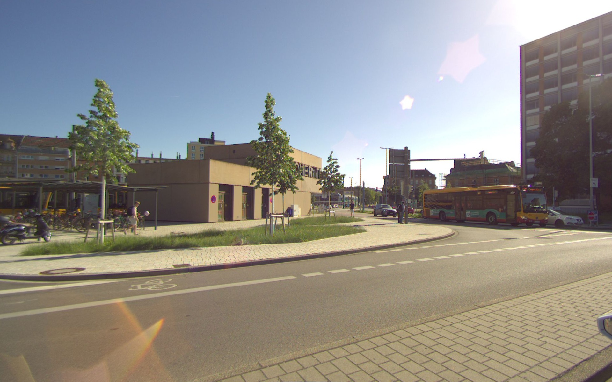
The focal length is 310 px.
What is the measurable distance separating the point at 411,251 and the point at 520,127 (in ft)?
266

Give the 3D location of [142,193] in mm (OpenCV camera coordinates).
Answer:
(-13809, 32, 26067)

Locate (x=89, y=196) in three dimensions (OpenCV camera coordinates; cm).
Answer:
(-1654, 20, 2369)

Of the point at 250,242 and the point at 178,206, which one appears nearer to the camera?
the point at 250,242

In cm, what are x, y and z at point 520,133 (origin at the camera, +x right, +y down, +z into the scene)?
(4967, -1349, 7332)

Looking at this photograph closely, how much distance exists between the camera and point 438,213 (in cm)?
3168

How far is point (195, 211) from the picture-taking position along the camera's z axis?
23.6 meters

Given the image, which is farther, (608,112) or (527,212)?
(608,112)

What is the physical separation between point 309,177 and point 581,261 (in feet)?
109

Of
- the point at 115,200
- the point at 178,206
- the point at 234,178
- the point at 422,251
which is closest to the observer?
the point at 422,251

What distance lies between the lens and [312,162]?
4075 centimetres

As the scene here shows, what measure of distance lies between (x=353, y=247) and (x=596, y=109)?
165ft

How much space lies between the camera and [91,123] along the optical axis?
11.0 m

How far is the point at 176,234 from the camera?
15.0 m

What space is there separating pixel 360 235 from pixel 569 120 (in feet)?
146

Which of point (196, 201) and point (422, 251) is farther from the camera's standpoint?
point (196, 201)

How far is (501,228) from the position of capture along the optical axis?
18217 mm

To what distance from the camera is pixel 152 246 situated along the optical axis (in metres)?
10.7

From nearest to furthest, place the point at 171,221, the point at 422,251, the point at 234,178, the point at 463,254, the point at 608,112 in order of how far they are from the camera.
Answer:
1. the point at 463,254
2. the point at 422,251
3. the point at 171,221
4. the point at 234,178
5. the point at 608,112

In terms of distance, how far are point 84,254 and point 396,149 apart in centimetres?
2303

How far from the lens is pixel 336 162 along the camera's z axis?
26.8 meters

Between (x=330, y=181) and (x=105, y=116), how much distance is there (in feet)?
58.2

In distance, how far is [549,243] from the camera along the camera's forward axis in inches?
444
